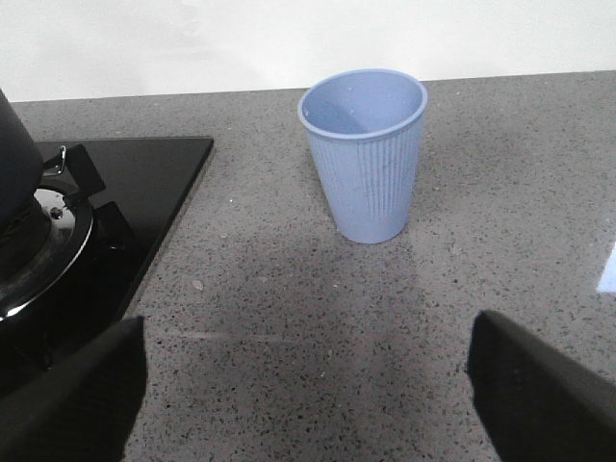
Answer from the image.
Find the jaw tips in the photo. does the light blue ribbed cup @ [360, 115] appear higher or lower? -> higher
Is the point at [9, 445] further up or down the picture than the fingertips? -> down
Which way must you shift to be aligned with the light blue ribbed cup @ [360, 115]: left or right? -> right
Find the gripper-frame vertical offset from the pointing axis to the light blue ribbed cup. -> 22mm up
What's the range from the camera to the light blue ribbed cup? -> roughly 343mm
